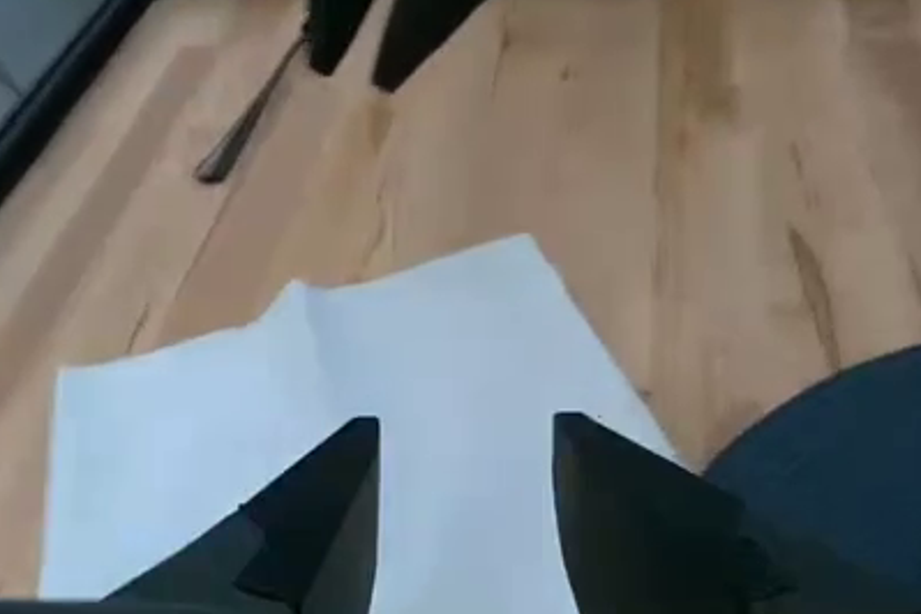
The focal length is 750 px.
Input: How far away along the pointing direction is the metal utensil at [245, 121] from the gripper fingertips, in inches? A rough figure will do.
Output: The metal utensil at [245, 121]: 14 inches.
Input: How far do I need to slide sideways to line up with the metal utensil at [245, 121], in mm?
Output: 104 millimetres left.
